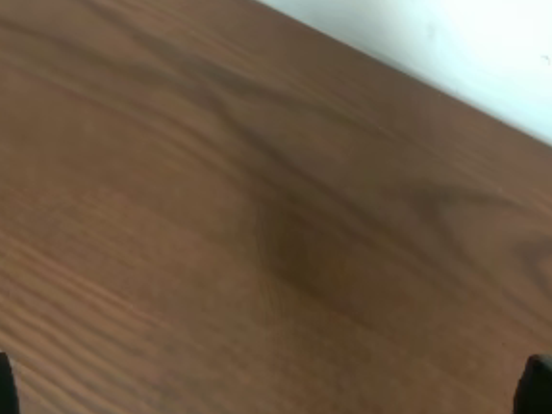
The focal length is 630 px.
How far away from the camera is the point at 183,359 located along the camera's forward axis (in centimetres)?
40.9

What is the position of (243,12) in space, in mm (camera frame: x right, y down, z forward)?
(-28, -166, 524)

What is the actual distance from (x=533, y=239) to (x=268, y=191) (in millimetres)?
205

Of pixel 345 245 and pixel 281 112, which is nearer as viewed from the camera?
pixel 345 245

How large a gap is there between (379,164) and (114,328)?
22.9 centimetres

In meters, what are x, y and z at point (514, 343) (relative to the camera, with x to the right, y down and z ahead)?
(0.167, 0.095, 0.447)

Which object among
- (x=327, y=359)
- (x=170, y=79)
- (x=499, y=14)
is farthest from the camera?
(x=170, y=79)

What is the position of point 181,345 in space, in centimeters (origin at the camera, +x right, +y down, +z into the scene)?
(-6.2, 9.0, 41.2)

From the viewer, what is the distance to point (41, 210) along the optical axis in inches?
16.99

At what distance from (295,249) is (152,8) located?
0.236 meters

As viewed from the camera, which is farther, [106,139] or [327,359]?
[106,139]

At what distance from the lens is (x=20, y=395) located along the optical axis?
15.21 inches

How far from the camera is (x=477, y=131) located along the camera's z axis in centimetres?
51.1

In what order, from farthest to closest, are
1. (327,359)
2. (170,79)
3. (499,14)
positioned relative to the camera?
(170,79)
(499,14)
(327,359)

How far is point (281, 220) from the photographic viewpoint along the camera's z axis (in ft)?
1.495

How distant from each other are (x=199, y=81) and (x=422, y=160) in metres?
0.187

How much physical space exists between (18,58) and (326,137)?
0.248 meters

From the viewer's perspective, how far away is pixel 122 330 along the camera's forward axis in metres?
0.410

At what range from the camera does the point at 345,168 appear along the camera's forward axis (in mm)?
480

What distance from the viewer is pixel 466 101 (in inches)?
20.86

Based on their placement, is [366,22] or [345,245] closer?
[345,245]

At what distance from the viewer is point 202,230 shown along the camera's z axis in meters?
0.444

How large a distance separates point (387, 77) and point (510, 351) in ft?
0.759
